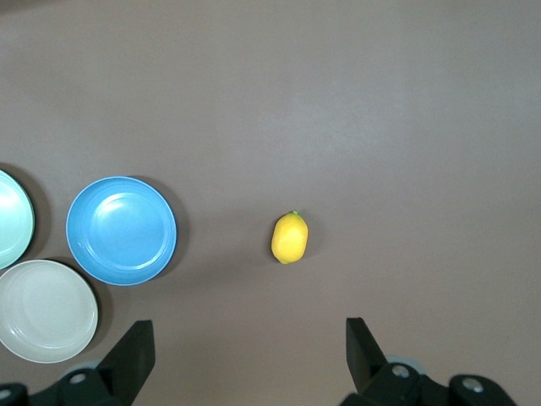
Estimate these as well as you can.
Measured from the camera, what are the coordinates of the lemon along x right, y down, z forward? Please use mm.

(29, 54, 534)

